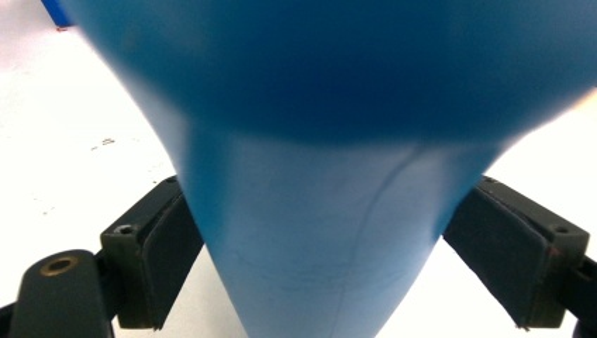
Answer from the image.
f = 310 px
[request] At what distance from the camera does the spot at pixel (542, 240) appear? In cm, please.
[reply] 6.6 cm
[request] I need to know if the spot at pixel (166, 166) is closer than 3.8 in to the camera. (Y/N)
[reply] N
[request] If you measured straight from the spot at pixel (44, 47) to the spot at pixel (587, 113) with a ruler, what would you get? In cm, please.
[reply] 48.6 cm
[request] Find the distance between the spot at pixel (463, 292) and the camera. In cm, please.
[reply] 15.7 cm
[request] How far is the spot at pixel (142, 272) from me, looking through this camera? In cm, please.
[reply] 6.6 cm
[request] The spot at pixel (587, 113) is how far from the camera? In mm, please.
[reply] 246 mm
